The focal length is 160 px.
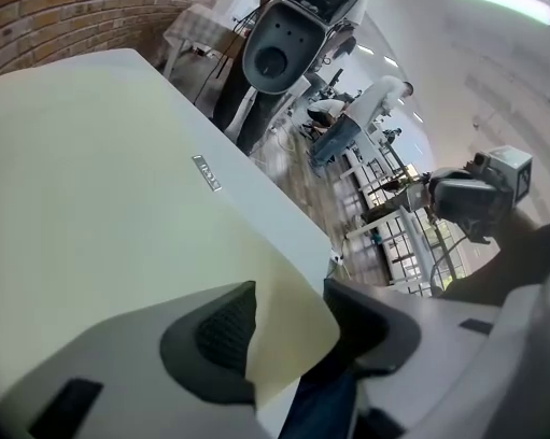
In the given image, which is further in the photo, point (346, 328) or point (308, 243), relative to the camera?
point (308, 243)

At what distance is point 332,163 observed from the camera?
265.9 centimetres

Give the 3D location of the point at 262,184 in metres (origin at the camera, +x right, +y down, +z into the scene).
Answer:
(-0.021, -0.056, 0.255)

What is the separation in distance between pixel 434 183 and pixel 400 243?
9.912 feet

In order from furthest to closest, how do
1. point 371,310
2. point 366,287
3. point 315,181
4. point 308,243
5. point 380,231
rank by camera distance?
point 380,231 > point 315,181 > point 308,243 > point 366,287 > point 371,310

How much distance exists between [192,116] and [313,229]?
0.943 ft

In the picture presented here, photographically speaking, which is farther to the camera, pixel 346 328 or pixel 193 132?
pixel 193 132

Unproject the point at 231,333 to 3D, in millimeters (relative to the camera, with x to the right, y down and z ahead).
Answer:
(-27, 70, 89)

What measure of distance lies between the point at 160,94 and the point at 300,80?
1.487 metres

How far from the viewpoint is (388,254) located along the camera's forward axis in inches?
92.92

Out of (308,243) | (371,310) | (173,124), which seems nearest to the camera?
(371,310)

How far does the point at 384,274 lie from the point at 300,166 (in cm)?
212.3

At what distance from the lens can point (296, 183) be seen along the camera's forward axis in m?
1.776

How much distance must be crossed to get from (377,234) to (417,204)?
35.93 inches

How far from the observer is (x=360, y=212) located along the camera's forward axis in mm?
2495

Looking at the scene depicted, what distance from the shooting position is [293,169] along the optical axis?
1.849 metres

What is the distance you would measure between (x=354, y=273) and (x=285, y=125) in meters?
2.274

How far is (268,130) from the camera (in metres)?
1.880

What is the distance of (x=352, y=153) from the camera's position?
305.6 cm

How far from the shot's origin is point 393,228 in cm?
243.8

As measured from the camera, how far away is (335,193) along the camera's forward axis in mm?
2241

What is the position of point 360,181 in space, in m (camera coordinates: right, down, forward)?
(1.678, -0.737, 2.900)

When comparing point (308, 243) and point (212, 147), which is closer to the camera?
point (212, 147)
